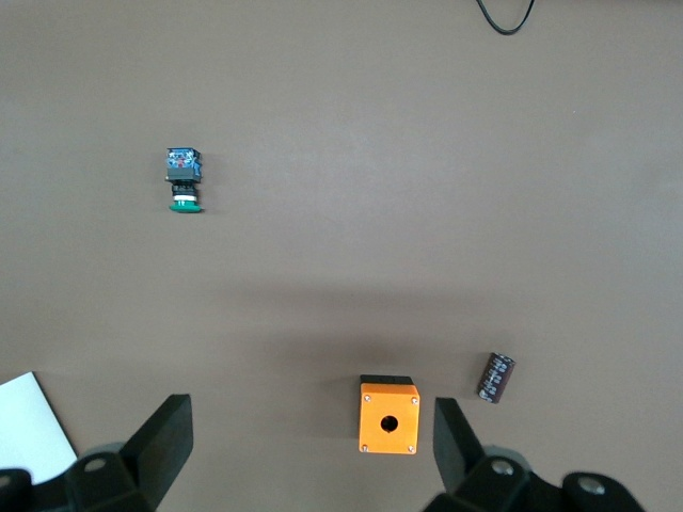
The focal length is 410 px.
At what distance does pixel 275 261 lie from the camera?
0.555 m

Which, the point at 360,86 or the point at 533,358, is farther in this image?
the point at 533,358

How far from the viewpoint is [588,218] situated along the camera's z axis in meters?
0.551

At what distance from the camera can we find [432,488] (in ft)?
1.926

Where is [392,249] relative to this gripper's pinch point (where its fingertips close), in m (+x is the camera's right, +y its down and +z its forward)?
(0.075, -0.071, 0.391)

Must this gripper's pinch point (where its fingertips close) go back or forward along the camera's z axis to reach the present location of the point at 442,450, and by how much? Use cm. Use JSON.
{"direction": "back", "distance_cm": 2.6}

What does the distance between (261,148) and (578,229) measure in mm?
437

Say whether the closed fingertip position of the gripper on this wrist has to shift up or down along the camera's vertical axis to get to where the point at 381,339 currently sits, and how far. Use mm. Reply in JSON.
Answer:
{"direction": "down", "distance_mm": 53}

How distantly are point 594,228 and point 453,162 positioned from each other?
0.213 m

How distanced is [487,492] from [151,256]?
0.547 meters

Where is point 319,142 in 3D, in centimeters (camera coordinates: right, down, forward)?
(-3.2, -15.1, 54.1)

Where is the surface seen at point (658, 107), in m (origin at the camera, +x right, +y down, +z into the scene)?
(0.414, -0.198, 0.538)

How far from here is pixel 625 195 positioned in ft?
1.799

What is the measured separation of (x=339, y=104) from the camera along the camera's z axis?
53.6 centimetres

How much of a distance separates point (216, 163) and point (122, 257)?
18.0cm

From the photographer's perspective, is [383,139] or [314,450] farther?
[314,450]

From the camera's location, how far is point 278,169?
0.544 meters

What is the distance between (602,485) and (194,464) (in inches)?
23.95

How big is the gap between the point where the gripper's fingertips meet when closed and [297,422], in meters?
0.451

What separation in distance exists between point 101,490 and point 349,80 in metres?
0.525

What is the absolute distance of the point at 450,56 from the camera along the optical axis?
531 mm

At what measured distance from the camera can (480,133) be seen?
541mm

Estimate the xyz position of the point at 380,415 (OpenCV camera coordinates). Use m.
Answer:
(0.045, 0.198, 0.516)

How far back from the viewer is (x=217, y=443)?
1.900ft
